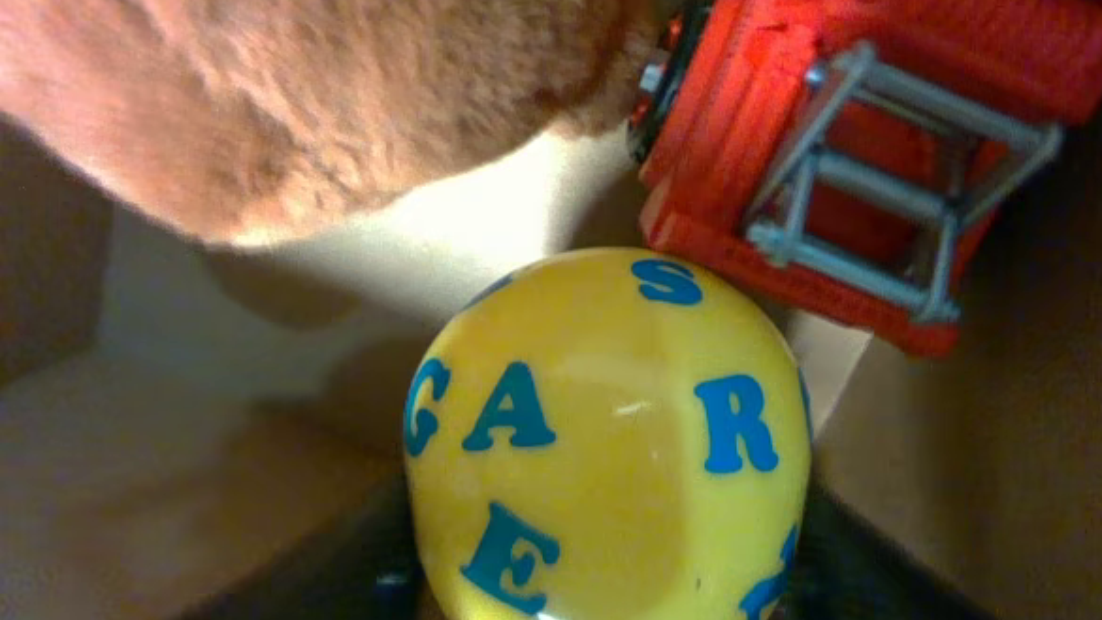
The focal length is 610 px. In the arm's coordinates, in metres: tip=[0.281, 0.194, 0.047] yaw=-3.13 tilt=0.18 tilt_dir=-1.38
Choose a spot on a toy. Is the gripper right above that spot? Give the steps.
Toy: at (609, 402)
Where the gripper would land: (596, 521)
Gap right in the picture ≈ 0.002 m
Gap up in the picture ≈ 0.028 m
Picture right, in the arm's axes = (cos(yaw), sin(yaw)) = (cos(-3.13), sin(-3.13)) = (-1.000, -0.012)
Picture up, in the arm's axes = (-sin(yaw), cos(yaw)) = (0.012, -1.000)
Move = gap right × picture right + gap up × picture up = 0.002 × (-1.000, -0.012) + 0.028 × (0.012, -1.000) = (-0.002, -0.028) m
Target = tip + move = (0.281, 0.194) + (-0.002, -0.028) = (0.279, 0.166) m
Length of the move = √((-0.002)² + (-0.028)²) = 0.028 m
Lined up (within 0.02 m)? 0.028 ≥ 0.02, so no
